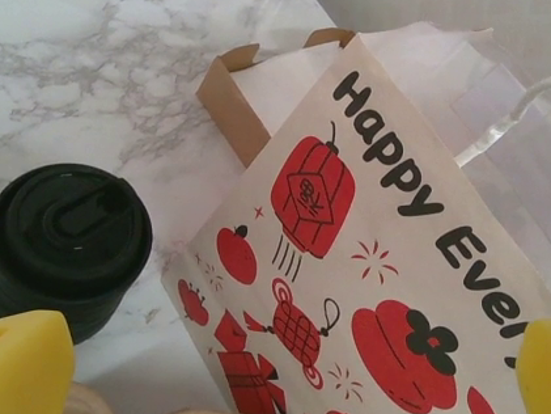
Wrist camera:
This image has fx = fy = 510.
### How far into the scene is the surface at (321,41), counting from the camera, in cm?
58.4 cm

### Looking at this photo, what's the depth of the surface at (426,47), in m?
0.251 m

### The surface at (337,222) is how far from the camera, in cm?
23.7 cm

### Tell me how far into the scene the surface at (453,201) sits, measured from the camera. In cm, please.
19.1 cm

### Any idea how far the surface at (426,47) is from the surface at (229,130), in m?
0.266 m

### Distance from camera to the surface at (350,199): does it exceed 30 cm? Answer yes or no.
no

